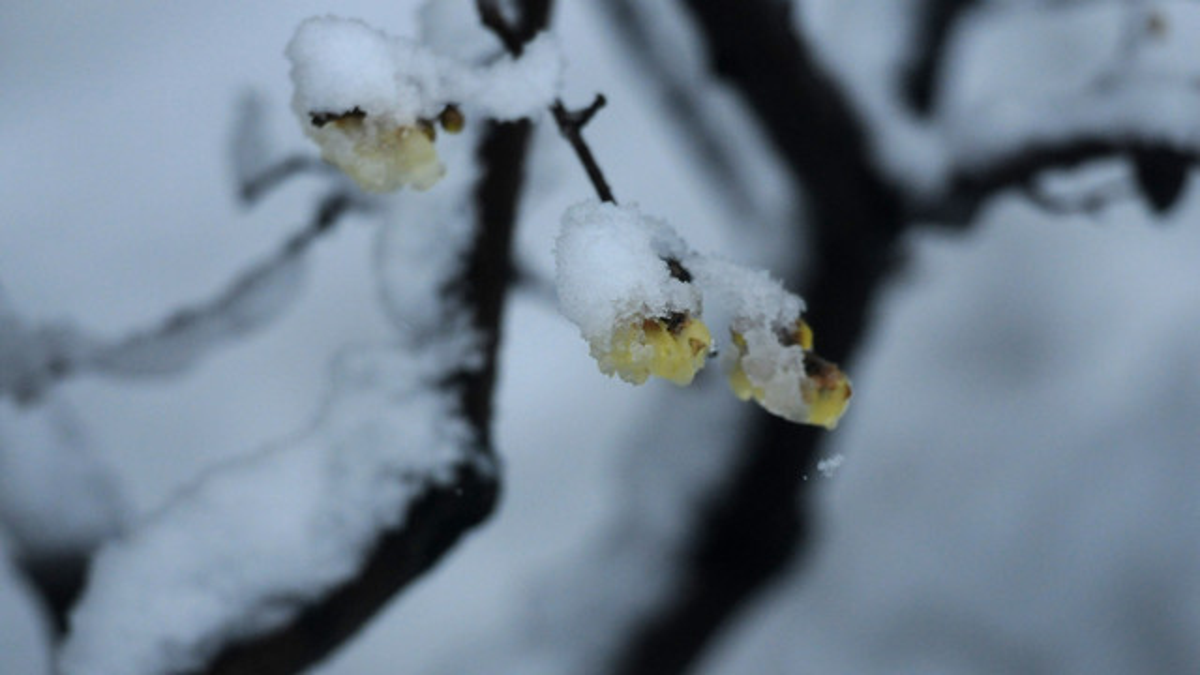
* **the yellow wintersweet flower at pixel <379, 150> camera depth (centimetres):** 23.1
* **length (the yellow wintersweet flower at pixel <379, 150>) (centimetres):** 2.1
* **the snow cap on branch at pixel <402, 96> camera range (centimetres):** 23.0
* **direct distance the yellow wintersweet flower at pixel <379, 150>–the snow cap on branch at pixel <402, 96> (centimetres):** 0.9
